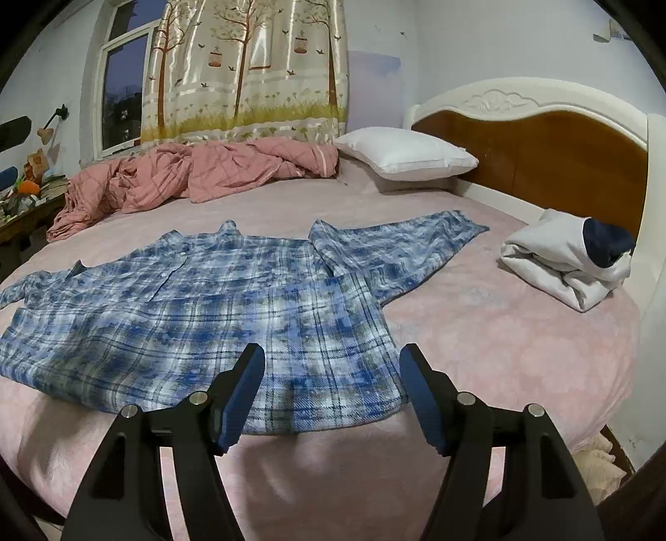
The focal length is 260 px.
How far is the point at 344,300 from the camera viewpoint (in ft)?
0.708

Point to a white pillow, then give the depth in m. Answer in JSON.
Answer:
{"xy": [404, 154], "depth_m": 0.741}

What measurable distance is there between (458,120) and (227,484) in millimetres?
1251

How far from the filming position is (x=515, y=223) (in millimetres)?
603

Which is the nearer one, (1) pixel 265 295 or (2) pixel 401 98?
(1) pixel 265 295

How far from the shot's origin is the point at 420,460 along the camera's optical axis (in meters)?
0.112

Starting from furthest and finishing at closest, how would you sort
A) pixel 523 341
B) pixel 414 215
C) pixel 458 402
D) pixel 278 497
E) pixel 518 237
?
pixel 414 215, pixel 518 237, pixel 523 341, pixel 278 497, pixel 458 402

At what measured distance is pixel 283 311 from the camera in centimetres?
22.2

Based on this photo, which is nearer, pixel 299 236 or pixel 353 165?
pixel 299 236

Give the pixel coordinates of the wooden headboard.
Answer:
[554, 154]

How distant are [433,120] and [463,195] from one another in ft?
1.509

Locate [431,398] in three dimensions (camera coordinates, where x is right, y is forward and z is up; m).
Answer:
(0.034, 0.077, -0.040)

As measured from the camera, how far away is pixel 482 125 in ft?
2.391

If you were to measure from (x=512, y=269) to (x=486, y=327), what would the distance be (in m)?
0.162

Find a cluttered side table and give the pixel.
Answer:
[25, 200]

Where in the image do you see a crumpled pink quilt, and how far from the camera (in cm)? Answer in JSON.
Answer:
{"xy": [187, 175], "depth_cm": 94.2}

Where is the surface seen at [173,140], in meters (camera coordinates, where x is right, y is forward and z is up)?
(-0.863, 1.033, 0.758)

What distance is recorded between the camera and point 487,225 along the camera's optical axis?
1.816 ft

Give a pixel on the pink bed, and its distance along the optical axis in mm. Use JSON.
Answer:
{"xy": [520, 354], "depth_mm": 184}

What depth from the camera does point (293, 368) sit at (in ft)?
0.546

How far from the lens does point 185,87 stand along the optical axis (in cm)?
88.9

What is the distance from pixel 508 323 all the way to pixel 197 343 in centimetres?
30.5
